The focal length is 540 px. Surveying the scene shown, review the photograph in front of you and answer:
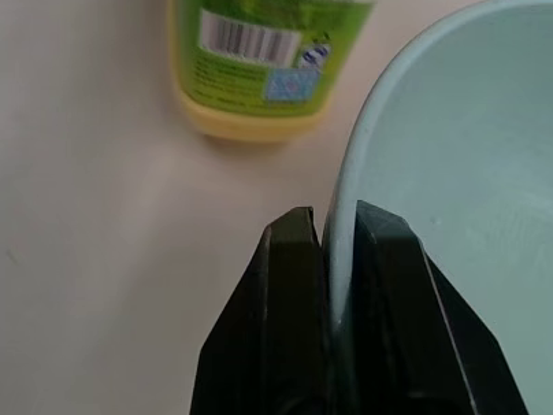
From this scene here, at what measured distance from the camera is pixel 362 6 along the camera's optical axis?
16.2cm

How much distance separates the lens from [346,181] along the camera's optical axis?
0.078 meters

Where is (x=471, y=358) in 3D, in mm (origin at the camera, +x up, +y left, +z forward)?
(-17, -23, 62)

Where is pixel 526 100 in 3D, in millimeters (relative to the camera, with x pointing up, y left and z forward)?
(25, -59, 124)

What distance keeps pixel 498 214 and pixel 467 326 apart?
78 mm

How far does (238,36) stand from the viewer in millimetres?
171

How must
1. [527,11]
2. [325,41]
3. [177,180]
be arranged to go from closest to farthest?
[527,11] → [325,41] → [177,180]

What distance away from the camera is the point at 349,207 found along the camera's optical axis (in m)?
0.077

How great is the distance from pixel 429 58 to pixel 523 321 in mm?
73

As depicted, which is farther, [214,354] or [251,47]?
[251,47]

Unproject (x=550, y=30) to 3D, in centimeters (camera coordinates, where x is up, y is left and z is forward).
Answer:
(3.8, -5.9, 11.0)

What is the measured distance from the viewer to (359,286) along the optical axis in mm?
73

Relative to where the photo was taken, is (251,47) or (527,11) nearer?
(527,11)

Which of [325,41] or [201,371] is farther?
[325,41]

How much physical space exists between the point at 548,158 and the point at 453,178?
3.0cm

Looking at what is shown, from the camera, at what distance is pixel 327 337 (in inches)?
2.50

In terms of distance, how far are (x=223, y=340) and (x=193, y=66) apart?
5.58 inches

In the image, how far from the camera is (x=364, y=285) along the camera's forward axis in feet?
0.236

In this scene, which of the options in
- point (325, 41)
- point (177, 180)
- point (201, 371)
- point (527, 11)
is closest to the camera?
point (201, 371)

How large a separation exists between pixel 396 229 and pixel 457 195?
0.062 m

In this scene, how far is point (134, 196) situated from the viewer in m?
0.230

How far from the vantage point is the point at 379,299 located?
6.7 cm

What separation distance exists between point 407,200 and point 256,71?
0.278 ft
